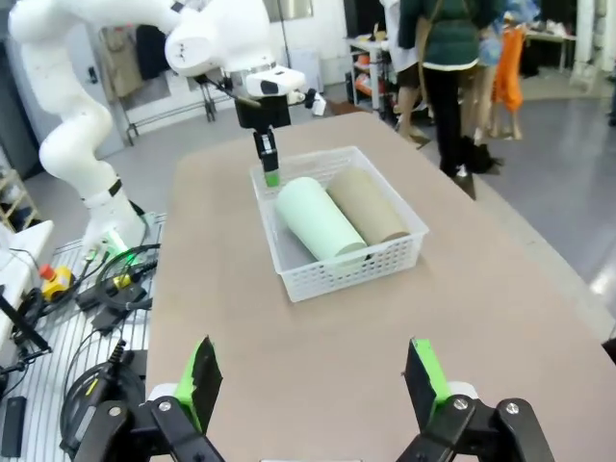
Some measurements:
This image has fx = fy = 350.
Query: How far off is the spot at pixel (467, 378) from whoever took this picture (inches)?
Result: Roughly 13.9 in
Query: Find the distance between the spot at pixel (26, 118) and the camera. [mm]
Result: Roughly 3425 mm
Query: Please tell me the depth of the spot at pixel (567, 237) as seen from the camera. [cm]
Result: Roughly 157.6 cm
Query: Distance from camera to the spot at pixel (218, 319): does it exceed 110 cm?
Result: No
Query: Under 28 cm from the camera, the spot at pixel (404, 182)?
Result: No
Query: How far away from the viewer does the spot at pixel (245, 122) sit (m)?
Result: Roughly 0.534 m
